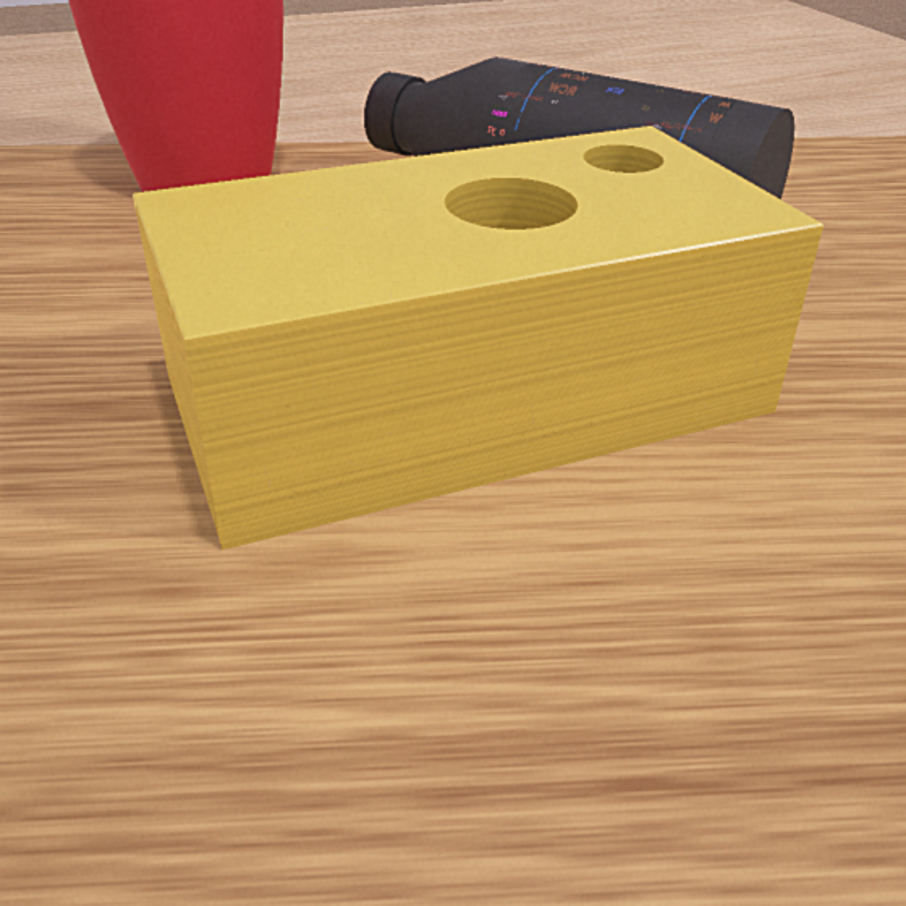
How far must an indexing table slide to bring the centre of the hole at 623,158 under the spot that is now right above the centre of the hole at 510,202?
4.6 centimeters
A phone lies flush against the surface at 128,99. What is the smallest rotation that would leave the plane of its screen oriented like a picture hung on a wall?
9°
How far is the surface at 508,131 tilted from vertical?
25°
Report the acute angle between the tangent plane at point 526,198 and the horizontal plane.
90°
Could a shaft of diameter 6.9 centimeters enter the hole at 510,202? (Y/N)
N
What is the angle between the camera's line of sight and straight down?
53°
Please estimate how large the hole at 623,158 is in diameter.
2.2 centimeters
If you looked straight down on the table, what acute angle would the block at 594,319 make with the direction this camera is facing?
67°
